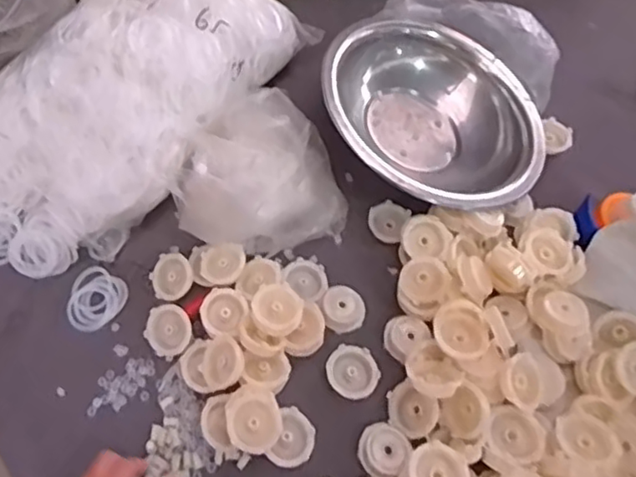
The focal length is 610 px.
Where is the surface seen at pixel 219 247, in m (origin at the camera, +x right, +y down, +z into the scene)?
(-0.122, 0.010, 0.737)

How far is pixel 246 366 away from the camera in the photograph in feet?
2.309

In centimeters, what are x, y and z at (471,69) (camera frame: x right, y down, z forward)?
(21.0, -23.6, 85.5)

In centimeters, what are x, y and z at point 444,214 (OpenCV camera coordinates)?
(14.9, -3.3, 77.3)

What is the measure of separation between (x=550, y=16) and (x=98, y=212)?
825 millimetres

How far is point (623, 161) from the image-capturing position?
92.7cm

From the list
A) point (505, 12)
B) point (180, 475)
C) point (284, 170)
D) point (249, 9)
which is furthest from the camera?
point (505, 12)

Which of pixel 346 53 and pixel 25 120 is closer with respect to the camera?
pixel 25 120

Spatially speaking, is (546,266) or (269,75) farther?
(269,75)

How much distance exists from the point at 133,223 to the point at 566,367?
0.525 m

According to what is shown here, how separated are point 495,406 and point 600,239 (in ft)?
0.793

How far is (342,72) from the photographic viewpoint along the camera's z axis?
2.687 ft

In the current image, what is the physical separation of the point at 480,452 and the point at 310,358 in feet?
0.621

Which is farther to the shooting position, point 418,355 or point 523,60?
point 523,60

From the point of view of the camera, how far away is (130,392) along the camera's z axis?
0.683 meters

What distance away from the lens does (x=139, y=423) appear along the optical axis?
26.26 inches

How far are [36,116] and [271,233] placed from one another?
0.331 meters

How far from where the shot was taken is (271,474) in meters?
0.664

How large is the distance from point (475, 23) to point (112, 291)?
0.639 m

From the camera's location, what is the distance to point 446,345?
27.68 inches

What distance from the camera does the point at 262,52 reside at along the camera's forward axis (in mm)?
826

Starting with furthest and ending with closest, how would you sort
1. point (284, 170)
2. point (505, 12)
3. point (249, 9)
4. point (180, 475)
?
point (505, 12) > point (249, 9) > point (284, 170) > point (180, 475)

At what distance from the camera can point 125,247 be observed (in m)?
0.758
